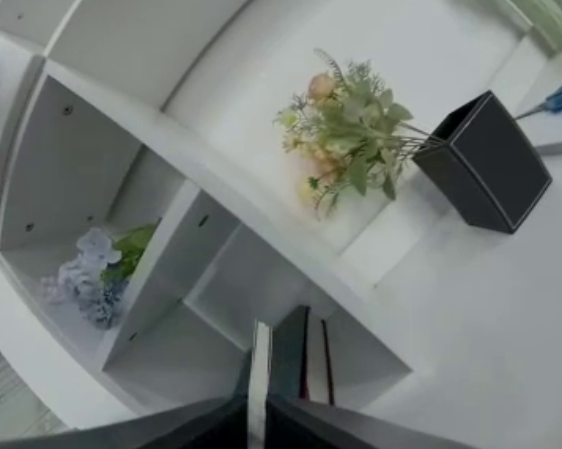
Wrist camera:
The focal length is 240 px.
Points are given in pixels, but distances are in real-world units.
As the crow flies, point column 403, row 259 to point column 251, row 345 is 12.8 in.
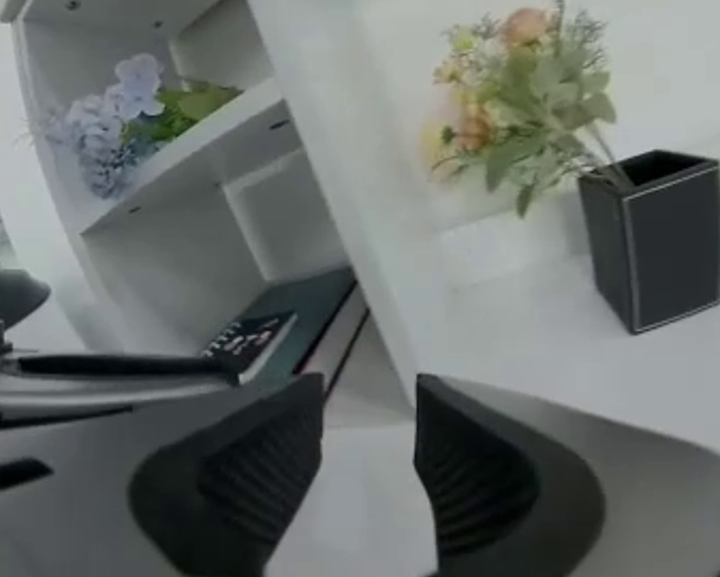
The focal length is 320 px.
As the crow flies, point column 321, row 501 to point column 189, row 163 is 9.9 in.
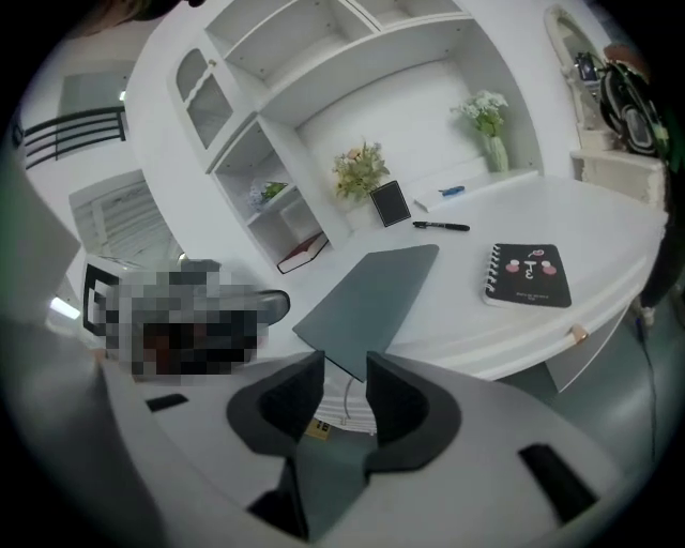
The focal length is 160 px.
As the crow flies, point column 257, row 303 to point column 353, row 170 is 21.0 in.
